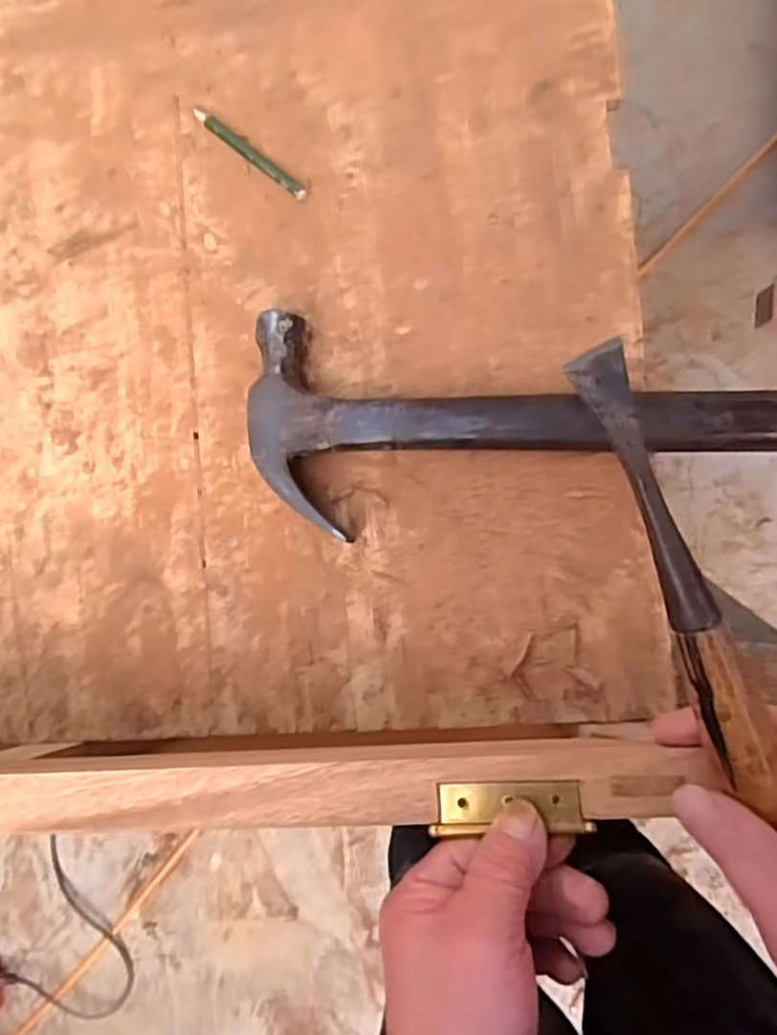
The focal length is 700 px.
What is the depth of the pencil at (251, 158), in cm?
43.1
